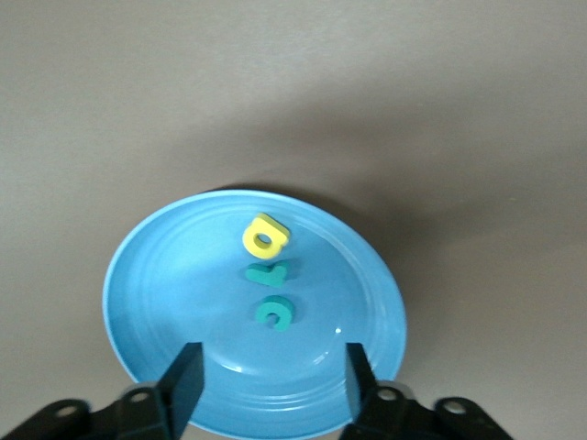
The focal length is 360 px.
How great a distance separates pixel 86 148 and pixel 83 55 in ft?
0.176

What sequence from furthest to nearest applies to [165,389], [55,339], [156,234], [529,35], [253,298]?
[55,339] > [253,298] > [156,234] > [529,35] > [165,389]

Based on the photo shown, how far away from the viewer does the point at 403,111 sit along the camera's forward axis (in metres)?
0.197

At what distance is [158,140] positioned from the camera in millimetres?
214

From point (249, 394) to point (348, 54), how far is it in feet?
0.804

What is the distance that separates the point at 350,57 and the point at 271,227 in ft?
0.340

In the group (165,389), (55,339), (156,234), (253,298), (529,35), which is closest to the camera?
(165,389)

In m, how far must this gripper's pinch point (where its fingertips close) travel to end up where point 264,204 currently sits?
0.086

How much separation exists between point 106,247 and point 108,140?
7.5cm

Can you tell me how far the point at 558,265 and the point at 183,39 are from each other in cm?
26.1

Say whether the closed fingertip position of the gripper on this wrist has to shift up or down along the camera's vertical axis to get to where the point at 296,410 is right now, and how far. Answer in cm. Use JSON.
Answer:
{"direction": "down", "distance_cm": 7.8}

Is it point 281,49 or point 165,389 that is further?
point 281,49

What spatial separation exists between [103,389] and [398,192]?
0.286 meters

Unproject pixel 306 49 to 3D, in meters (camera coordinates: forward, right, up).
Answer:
(0.189, 0.006, 0.093)

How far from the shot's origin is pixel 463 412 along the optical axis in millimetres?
100

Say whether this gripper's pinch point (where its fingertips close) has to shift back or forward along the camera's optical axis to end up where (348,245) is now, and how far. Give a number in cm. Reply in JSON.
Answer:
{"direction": "forward", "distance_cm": 4.5}

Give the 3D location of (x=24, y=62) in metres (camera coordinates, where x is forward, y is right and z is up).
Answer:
(0.204, -0.157, 0.093)

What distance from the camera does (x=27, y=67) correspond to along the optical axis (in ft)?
0.672

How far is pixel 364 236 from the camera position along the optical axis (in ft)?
0.739

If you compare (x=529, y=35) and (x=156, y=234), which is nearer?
(x=529, y=35)

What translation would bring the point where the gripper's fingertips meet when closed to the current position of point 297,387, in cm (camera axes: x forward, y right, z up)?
(10.0, 1.1, -6.0)

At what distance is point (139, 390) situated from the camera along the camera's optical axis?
11.4 cm

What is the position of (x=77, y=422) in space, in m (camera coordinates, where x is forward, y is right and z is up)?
(0.101, -0.062, -0.057)

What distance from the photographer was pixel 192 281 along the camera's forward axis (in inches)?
9.50

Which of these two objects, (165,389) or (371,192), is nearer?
(165,389)

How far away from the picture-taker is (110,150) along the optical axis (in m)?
0.219

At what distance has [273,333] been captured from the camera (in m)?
0.251
